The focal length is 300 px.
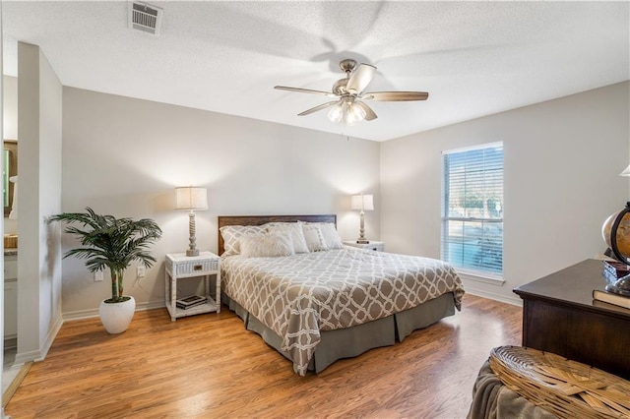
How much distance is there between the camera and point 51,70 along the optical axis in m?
2.69

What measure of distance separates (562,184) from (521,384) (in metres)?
3.29

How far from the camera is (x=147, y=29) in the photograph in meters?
2.11

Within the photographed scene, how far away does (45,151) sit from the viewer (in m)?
2.51

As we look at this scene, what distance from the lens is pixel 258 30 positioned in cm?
212

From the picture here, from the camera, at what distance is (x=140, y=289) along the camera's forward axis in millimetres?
3475

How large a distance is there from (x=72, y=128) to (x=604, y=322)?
435 cm

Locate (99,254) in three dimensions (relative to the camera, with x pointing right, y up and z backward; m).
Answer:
(-2.00, -0.42, -2.75)

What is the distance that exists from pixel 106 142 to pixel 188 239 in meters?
1.41

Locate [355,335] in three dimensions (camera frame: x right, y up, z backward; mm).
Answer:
(335, -1036, -2426)

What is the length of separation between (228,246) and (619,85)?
4529 mm

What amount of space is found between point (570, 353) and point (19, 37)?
3.90m

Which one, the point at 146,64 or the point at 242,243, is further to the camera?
the point at 242,243

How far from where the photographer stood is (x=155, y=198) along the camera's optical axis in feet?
11.7

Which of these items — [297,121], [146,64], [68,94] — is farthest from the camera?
[297,121]

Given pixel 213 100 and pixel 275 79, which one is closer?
pixel 275 79

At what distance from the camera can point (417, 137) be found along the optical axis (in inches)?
194

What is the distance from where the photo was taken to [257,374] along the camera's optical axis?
2.19 m

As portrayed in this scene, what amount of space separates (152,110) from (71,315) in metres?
2.41

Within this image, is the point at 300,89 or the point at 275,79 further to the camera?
the point at 275,79

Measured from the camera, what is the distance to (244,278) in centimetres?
297

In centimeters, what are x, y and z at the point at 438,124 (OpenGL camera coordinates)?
(185, 128, -444)

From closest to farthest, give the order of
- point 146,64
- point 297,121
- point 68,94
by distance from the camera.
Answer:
point 146,64 < point 68,94 < point 297,121
